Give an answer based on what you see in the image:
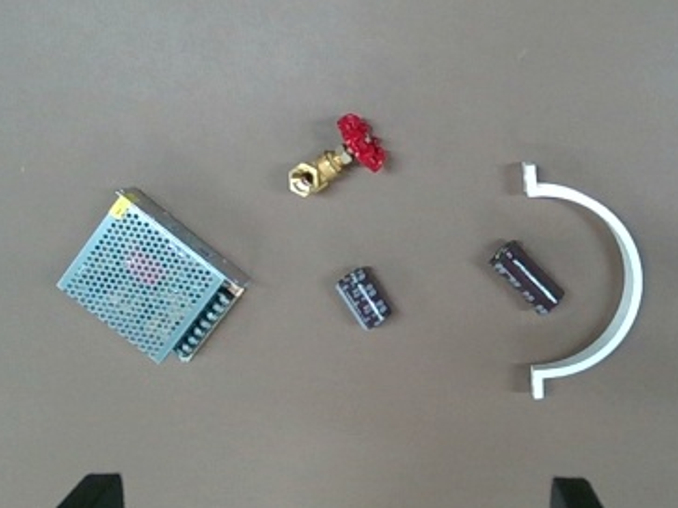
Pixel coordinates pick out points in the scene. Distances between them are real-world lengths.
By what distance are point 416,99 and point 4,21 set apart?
0.354 meters

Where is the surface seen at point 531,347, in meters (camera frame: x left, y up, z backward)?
(-0.168, -0.081, -0.619)

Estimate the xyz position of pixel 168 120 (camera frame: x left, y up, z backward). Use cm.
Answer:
(14.4, 11.4, -62.0)

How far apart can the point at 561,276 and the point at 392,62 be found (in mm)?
229

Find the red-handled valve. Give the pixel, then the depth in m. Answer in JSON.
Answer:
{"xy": [339, 159], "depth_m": 0.580}

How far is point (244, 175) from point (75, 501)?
488 millimetres

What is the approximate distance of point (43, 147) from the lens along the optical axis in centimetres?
63.7

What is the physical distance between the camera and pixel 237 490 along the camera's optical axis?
0.677 metres

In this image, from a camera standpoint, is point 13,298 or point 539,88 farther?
point 13,298

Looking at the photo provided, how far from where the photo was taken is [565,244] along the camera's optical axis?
599mm

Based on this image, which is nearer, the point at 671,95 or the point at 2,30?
the point at 671,95

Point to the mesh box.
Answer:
(151, 274)

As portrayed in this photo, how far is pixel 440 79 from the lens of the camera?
23.09 inches

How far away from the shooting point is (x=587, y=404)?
24.51 inches

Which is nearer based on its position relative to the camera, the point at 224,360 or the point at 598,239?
the point at 598,239

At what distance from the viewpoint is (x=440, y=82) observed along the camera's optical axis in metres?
0.587

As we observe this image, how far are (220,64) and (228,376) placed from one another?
0.897 ft

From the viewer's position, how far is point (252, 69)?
604 mm

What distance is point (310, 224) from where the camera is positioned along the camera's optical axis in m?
0.622
